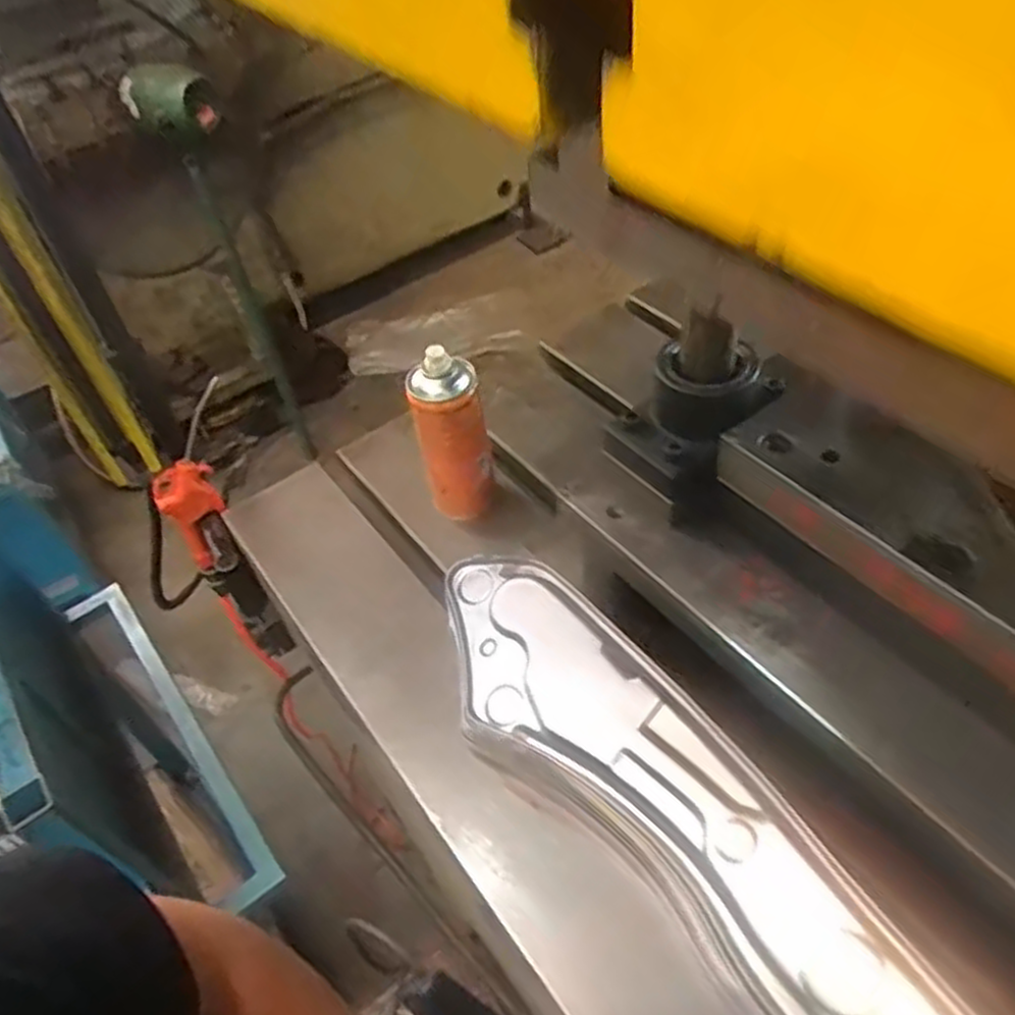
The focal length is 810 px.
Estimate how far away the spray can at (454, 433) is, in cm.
76.5
